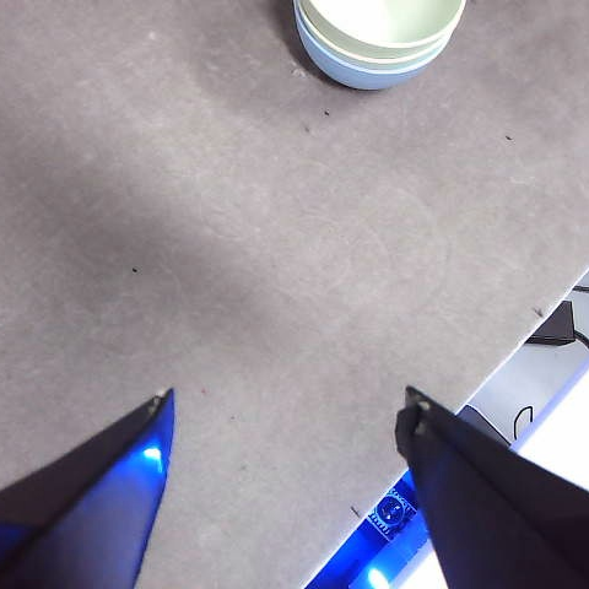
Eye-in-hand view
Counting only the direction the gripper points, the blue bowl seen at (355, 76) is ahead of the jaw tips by 398 mm.
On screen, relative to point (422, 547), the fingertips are higher.
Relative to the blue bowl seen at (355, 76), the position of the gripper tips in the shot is lower.
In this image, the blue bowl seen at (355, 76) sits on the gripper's right.
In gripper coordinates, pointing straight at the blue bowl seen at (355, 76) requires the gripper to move up.
